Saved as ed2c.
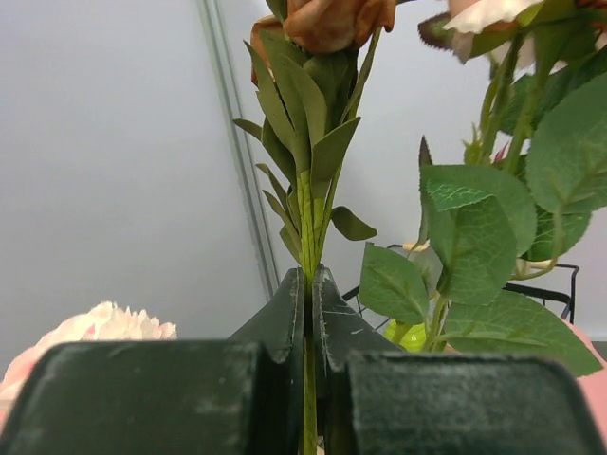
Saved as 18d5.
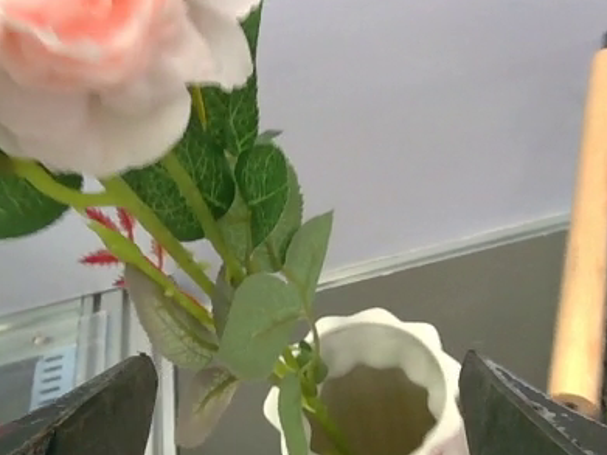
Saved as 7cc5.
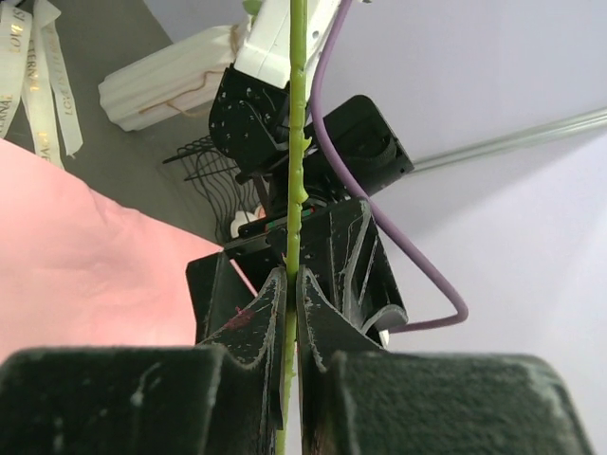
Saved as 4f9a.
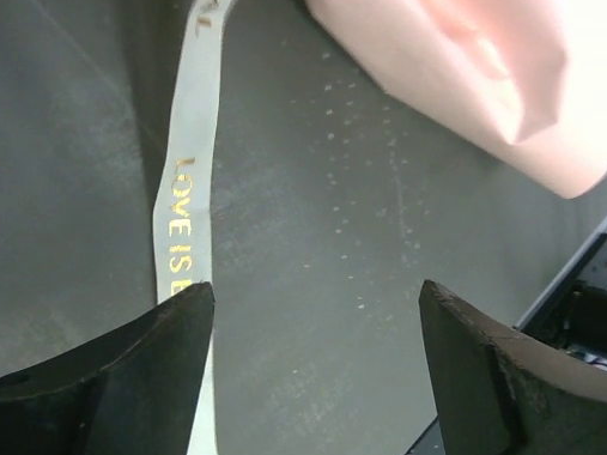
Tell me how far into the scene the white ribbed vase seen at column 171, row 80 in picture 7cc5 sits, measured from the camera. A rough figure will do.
Around 18 in.
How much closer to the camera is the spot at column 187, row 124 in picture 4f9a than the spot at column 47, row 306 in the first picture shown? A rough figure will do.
7 in.
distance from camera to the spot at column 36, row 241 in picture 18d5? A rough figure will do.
Around 22 in.
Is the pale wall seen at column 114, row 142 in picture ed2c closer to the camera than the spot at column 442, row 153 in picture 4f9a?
No.
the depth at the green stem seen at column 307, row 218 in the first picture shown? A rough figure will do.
Around 5 in.
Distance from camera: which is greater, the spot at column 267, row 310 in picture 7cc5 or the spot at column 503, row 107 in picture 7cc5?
The spot at column 503, row 107 in picture 7cc5.
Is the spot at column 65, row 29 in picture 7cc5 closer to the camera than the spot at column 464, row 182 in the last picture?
No.
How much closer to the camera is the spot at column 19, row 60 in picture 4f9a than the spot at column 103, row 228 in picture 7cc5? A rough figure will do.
11 in.
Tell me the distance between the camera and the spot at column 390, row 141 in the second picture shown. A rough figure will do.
Around 20 in.
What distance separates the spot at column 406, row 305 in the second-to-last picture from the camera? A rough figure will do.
Around 32 in.
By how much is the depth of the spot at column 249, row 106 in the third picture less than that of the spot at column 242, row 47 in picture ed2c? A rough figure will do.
16 in.
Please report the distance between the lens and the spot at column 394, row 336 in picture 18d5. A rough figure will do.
Around 9 in.
